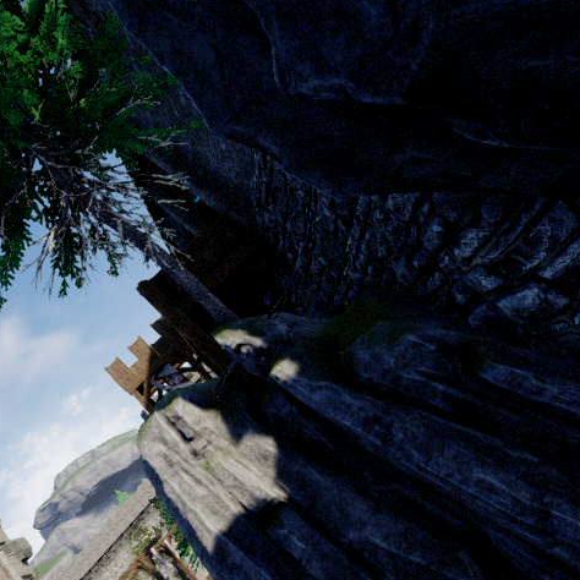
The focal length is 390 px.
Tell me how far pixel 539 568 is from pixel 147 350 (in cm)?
2513

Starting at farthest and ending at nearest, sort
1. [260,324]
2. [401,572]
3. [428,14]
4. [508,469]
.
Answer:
1. [260,324]
2. [401,572]
3. [508,469]
4. [428,14]

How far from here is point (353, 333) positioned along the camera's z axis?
4.52 metres

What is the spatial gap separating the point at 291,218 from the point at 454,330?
4059 mm

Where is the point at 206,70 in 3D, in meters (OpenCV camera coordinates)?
(-0.63, -1.65, 2.90)

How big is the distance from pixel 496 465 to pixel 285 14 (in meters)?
3.47

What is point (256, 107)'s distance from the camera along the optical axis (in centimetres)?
287

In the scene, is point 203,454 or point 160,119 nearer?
point 203,454

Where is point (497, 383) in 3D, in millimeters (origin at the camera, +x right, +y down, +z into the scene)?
(1741, 787, 3380)

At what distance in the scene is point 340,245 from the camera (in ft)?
21.3

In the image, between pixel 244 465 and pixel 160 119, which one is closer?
pixel 244 465

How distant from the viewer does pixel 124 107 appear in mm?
6680

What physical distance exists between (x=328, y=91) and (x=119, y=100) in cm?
612

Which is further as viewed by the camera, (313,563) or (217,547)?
(217,547)

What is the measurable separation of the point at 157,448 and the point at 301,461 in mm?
1942

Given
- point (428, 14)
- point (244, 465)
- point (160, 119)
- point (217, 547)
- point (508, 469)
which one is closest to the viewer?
point (428, 14)

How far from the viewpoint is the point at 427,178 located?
2.81 m

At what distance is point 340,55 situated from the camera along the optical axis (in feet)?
5.71

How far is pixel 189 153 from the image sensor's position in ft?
32.4

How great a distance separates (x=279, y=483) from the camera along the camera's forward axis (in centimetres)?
454

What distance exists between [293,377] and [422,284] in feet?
6.70

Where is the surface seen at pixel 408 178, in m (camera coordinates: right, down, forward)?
(0.85, -0.81, 2.85)

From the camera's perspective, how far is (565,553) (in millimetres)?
2973
